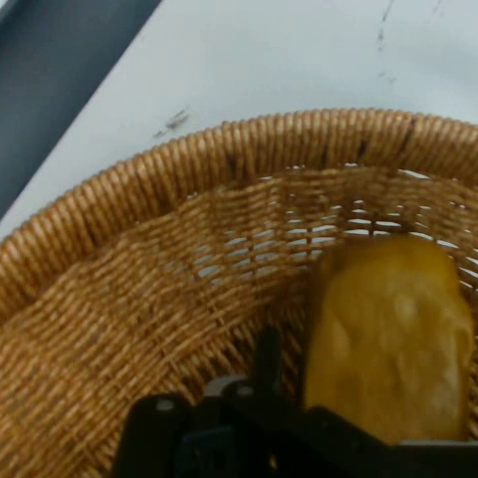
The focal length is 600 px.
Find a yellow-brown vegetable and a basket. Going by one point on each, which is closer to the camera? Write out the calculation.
Yellow-brown vegetable: at (389, 348), depth ≈ 17.4 cm
Basket: at (137, 288), depth ≈ 20.0 cm
Compare the depths: 17.4 < 20.0
Closer: yellow-brown vegetable
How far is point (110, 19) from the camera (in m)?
0.29
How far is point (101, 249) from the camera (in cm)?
17.9
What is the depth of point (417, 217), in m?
0.21
